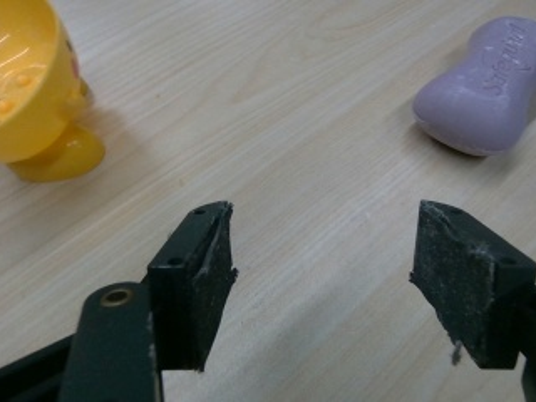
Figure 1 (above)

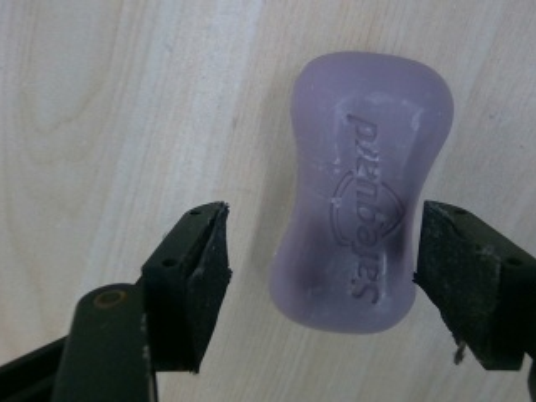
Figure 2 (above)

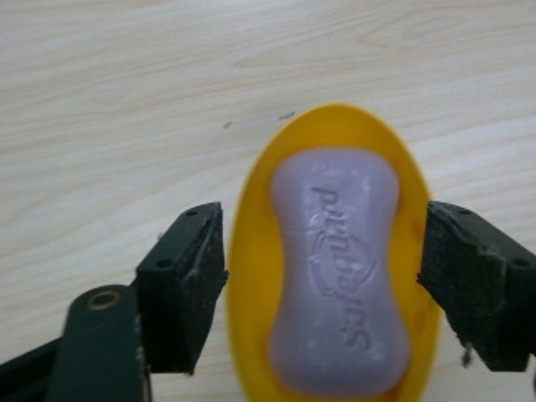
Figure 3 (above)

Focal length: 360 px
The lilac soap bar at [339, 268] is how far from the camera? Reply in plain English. The lilac soap bar at [339, 268] sits about 12.5 centimeters away.
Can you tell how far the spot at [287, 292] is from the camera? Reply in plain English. 12.9 centimeters, roughly.
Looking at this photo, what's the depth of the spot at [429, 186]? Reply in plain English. The spot at [429, 186] sits about 18.3 centimeters away.
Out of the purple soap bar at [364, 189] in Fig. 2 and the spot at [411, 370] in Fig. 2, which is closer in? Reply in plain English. The purple soap bar at [364, 189] in Fig. 2, it seems.
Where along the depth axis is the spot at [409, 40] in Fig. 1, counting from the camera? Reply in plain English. Roughly 23.1 centimeters from the viewpoint.
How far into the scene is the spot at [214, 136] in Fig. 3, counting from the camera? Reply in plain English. I'd estimate 20.1 centimeters.
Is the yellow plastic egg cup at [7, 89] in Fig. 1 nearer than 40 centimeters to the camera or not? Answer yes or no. yes
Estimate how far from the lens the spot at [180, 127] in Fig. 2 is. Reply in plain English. Around 13.9 centimeters.
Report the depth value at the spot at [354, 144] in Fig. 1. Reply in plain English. The camera is 19.0 centimeters from the spot at [354, 144] in Fig. 1.
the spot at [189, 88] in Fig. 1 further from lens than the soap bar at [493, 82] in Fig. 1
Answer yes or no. yes
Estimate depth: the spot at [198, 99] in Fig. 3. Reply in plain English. Depth: 20.6 centimeters.
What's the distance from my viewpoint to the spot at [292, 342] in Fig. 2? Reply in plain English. Roughly 15.4 centimeters from the viewpoint.
